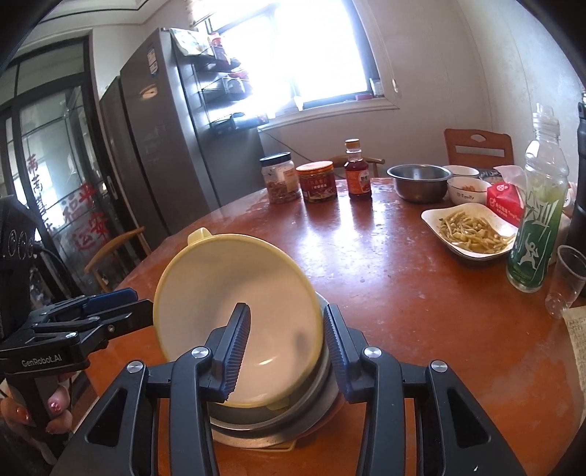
**Question:** Give the depth of the spot at pixel x=362, y=148 relative to the camera.
**Answer:** 123.7 cm

**Question:** depth of the spot at pixel x=145, y=90
**Answer:** 78.0 cm

**Question:** How far away does the spot at pixel x=216, y=184 sit from the point where this was shot?
**Answer:** 108.4 cm

**Question:** Determine the distance from the spot at pixel x=145, y=90 to the spot at pixel x=185, y=363.
**Answer:** 134.6 cm

**Question:** Is the spot at pixel x=185, y=363 out past 5 cm from the camera? Return a boolean.
**Answer:** True

